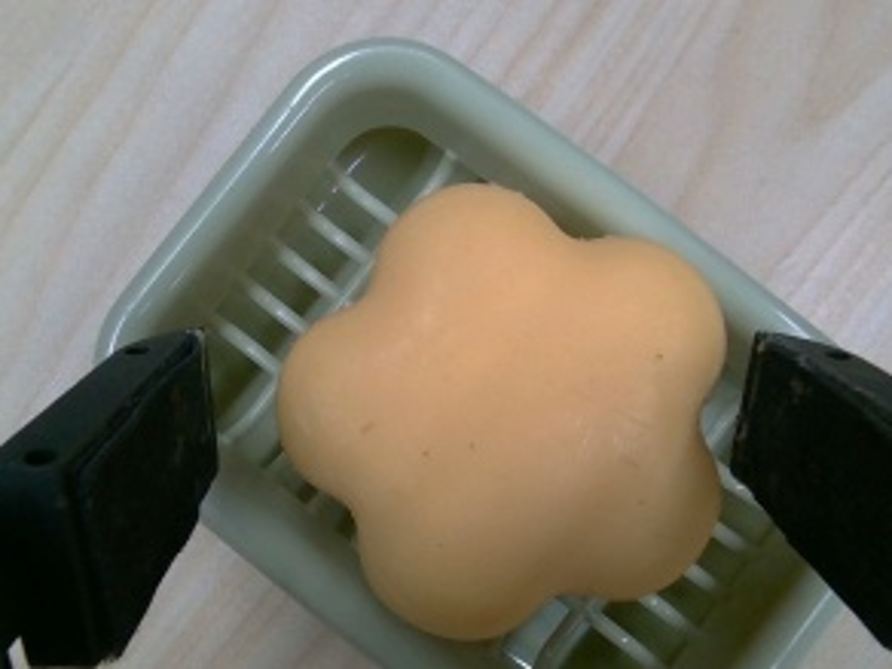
Q1. To get the orange flower-shaped soap onto the pale green slatted soap dish @ (389, 126), is the required image direction down or up?
A1. up

Q2. With the gripper camera view in mind, would the orange flower-shaped soap be narrower than 3 cm?
A2. Nope.

Q3. relative to the camera, is the orange flower-shaped soap farther or closer than the pale green slatted soap dish @ (389, 126)?
A3. closer

